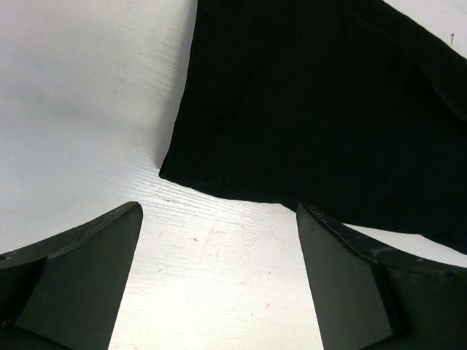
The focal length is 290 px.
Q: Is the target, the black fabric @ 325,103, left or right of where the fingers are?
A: I'm going with right.
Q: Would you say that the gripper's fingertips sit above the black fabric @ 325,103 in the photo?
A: No.
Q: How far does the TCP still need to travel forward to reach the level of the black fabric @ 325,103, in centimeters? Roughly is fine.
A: Around 13 cm forward.
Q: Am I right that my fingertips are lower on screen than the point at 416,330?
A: No.
